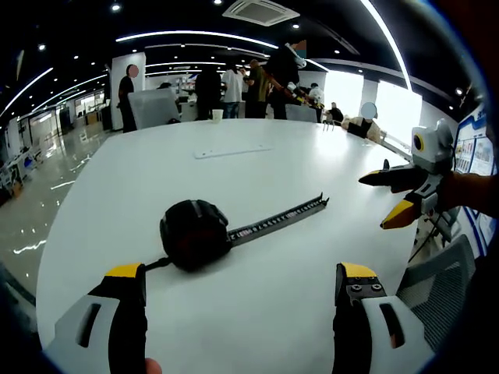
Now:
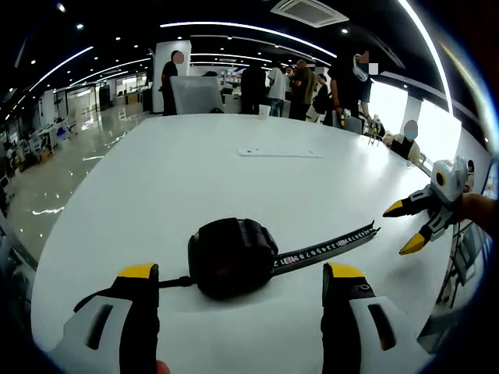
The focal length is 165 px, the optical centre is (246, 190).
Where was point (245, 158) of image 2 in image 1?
[202, 160]
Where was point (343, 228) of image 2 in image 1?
[292, 203]
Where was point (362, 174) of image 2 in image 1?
[313, 158]
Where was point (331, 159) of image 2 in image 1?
[282, 149]
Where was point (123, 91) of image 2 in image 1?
[82, 111]
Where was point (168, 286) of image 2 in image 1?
[150, 268]
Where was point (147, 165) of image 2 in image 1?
[118, 179]
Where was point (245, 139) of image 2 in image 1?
[200, 143]
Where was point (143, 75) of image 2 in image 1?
[101, 92]
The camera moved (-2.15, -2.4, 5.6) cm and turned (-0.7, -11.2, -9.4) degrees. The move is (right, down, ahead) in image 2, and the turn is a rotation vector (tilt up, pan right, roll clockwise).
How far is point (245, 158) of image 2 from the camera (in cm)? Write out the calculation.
In image 1: (202, 160)
Lens distortion: small
Without the rotation = (202, 160) rotated by (0.7, 11.2, 9.4) degrees = (240, 155)
Parallax in x = 240 - 245 = -5 px, too small to triangulate
Estimated depth ≈ 45.3 cm
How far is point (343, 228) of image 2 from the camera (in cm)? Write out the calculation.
In image 1: (292, 203)
Lens distortion: too large to triangulate
Estimated depth ≈ 26.7 cm
